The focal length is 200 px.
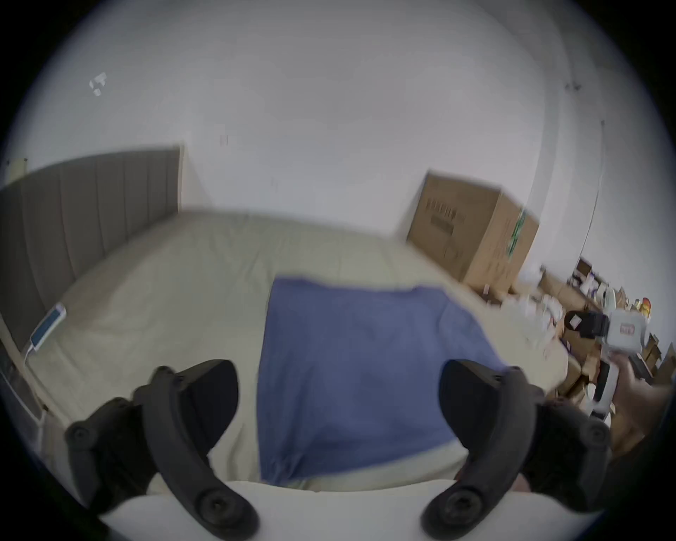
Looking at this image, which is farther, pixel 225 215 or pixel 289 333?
pixel 225 215

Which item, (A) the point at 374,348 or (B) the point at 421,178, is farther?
(B) the point at 421,178

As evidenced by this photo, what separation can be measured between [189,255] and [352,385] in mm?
660

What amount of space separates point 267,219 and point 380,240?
0.73 m

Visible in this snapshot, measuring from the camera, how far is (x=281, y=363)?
0.33 metres

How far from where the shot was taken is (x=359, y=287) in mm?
648

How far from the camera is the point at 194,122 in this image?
71.9cm

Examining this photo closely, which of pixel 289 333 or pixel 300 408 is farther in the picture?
pixel 289 333

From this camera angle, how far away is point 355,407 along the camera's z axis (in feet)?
0.91

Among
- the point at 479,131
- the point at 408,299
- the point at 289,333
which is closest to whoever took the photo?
the point at 289,333

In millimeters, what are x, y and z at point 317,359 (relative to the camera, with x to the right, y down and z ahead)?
(-39, 166, 355)

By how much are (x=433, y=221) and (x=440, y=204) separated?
11.0 cm

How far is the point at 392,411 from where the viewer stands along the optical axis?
10.87 inches

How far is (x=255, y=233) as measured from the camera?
35.80 inches

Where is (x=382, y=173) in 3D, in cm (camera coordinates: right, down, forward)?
(26.9, -59.9, 111.5)

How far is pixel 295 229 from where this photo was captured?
1.12m

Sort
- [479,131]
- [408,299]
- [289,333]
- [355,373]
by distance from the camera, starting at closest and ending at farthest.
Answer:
[355,373] → [289,333] → [408,299] → [479,131]

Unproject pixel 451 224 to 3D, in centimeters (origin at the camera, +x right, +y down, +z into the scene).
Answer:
(60.2, -24.9, 93.9)

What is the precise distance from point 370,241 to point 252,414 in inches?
44.48

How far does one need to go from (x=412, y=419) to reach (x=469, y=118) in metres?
1.76

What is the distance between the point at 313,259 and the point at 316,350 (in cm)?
45.5

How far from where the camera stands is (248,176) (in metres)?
0.96

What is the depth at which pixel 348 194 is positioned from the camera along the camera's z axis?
1.14 meters
